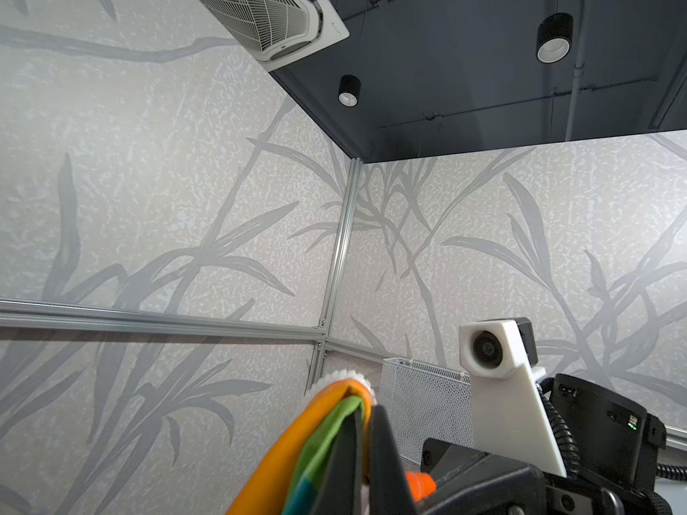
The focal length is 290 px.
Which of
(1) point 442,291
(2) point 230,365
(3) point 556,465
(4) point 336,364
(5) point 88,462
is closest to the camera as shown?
(3) point 556,465

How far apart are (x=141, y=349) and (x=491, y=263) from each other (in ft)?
2.48

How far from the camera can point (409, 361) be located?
0.72 m

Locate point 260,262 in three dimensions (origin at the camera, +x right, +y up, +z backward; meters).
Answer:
(-0.200, -0.010, -0.730)

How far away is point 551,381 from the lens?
229 mm

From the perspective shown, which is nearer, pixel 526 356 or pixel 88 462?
pixel 526 356

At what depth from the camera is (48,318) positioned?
1.358 feet

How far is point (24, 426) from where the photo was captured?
432mm

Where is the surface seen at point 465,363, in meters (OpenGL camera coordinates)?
(0.079, -0.064, -0.179)

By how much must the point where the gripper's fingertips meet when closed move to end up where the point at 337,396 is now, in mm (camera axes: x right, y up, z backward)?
(-9, 8, -2)

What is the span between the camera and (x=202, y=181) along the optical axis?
601 mm

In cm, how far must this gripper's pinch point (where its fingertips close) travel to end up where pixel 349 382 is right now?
1.3

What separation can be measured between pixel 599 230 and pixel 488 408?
650mm

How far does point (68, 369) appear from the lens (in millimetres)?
464

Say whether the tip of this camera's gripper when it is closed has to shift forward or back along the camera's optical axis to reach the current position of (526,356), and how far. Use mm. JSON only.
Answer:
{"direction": "forward", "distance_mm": 72}

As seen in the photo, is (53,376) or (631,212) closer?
(53,376)

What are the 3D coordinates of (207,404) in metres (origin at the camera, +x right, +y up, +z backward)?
(-0.286, -0.294, -0.644)

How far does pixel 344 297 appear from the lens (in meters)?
0.93

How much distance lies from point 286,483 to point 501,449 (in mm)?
149

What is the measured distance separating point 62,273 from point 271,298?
39.1 cm

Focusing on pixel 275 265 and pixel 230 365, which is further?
pixel 275 265

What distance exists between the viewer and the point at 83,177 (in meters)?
0.46

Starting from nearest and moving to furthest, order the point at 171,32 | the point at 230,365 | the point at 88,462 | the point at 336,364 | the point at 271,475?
the point at 271,475, the point at 88,462, the point at 171,32, the point at 230,365, the point at 336,364

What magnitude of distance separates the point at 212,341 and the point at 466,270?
24.57 inches

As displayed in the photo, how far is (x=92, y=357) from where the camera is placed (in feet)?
1.59

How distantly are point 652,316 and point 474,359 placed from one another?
2.050 ft

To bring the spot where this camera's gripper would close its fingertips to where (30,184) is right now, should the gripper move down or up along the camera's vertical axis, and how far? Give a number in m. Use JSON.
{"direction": "up", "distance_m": 0.141}
